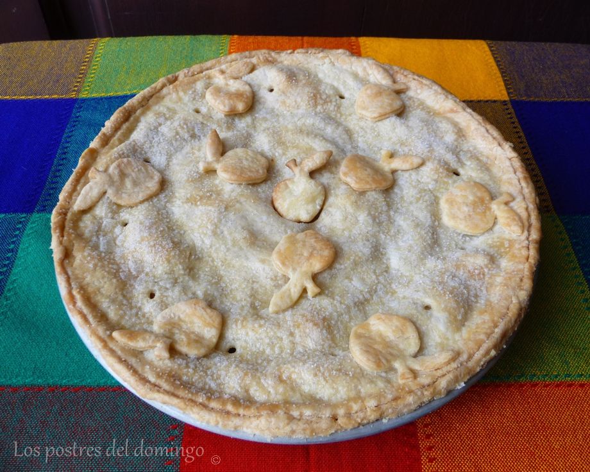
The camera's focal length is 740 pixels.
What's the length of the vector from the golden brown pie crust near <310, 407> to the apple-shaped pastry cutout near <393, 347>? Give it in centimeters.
5.4 centimeters
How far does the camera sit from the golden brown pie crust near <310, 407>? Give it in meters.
0.365 meters
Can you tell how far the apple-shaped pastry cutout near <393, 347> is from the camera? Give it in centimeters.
38.3 centimeters
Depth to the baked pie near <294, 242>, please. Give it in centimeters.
41.1 centimeters
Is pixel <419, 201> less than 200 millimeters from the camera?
no
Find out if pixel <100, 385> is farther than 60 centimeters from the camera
no
